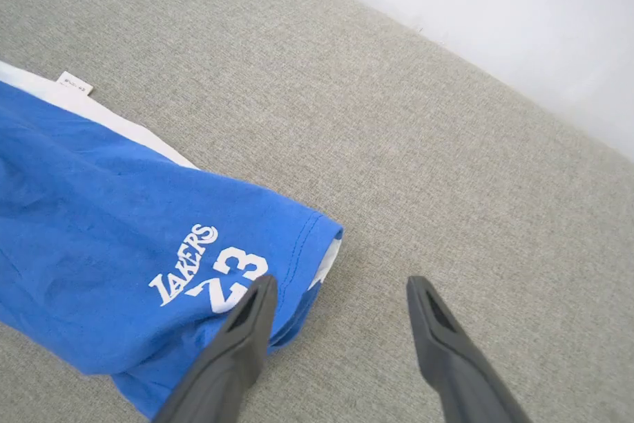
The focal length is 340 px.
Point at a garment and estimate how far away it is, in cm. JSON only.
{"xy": [41, 202], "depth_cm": 19.2}
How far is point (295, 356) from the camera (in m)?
0.202
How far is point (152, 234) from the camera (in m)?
0.193
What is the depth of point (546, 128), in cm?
32.2
